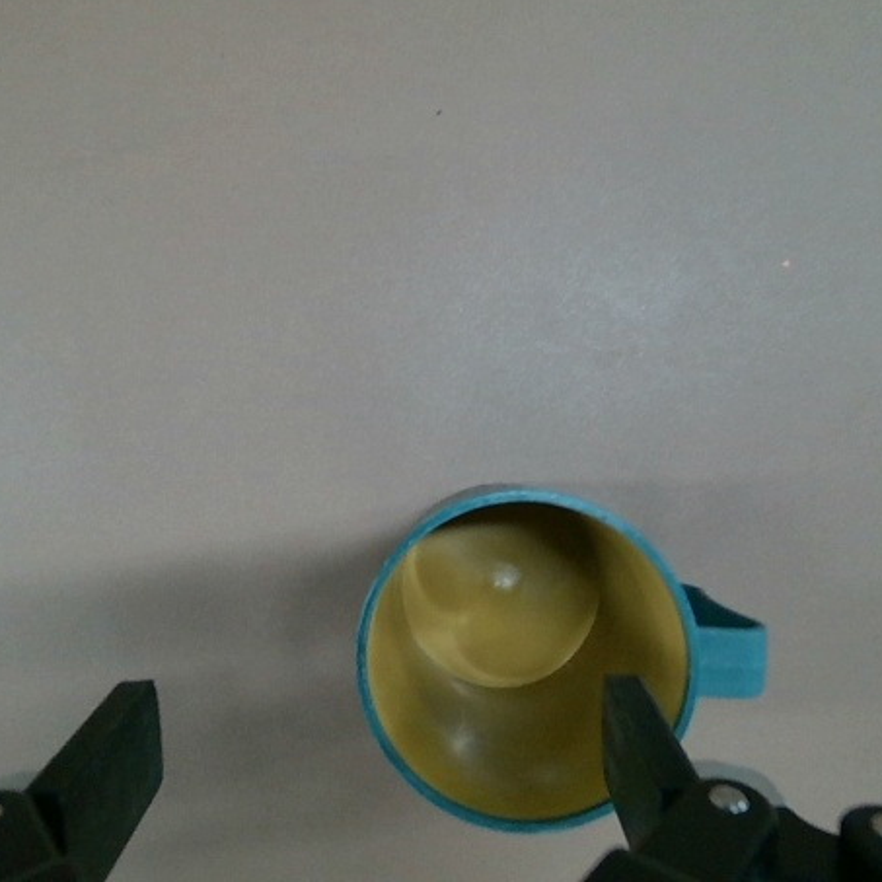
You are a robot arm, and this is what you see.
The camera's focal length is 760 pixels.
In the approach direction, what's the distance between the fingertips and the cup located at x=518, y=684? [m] 0.097
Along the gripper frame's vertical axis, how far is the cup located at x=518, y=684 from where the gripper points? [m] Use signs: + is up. -0.046
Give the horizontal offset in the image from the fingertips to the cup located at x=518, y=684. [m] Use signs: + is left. -0.043
